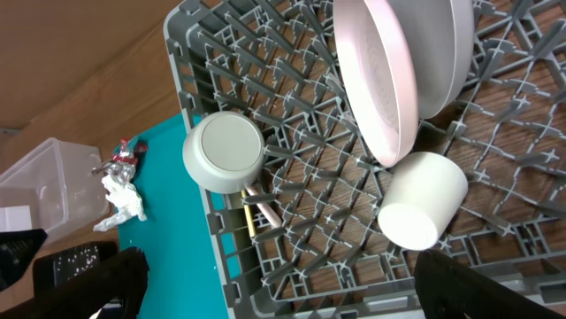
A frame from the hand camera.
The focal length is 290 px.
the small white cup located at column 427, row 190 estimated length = 10.2 centimetres
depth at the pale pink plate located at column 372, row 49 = 31.7 centimetres
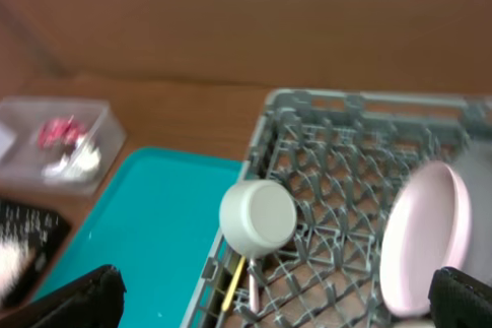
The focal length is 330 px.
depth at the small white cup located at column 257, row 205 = 45.3 centimetres
